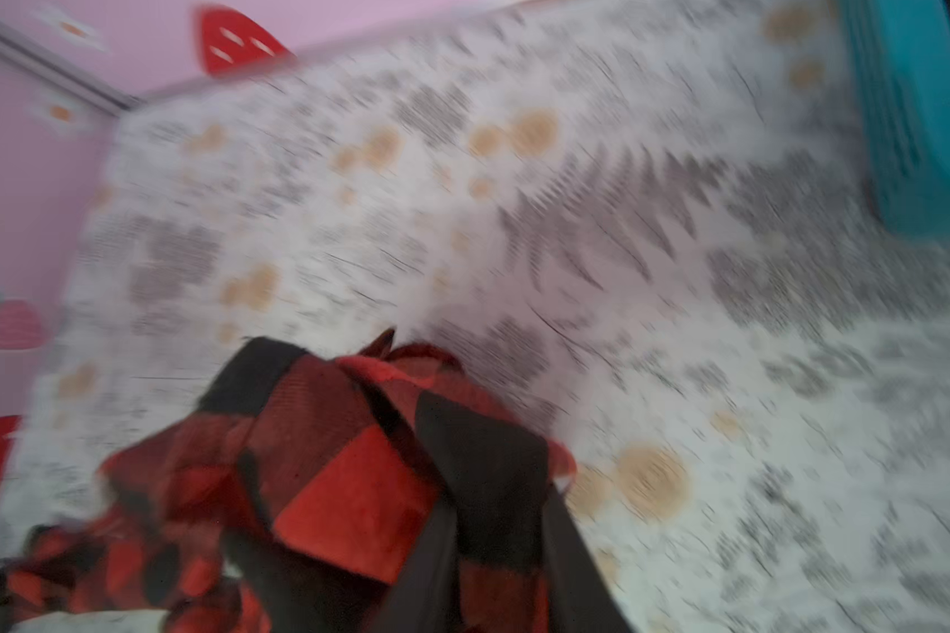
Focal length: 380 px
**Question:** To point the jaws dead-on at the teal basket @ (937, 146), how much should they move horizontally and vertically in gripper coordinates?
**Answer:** Right 14.4 centimeters and up 7.2 centimeters

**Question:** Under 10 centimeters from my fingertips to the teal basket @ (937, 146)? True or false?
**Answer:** False

